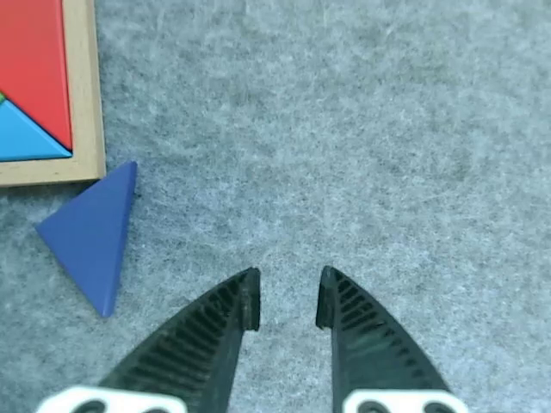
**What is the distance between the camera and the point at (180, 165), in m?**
0.168 meters or so.

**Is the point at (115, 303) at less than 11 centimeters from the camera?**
No.

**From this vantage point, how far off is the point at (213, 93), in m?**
That's 0.169 meters.

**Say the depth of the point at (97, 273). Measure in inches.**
Around 6.1 inches.

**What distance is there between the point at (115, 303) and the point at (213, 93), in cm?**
Around 9.9 centimeters, point to point.

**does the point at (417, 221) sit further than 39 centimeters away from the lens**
No.

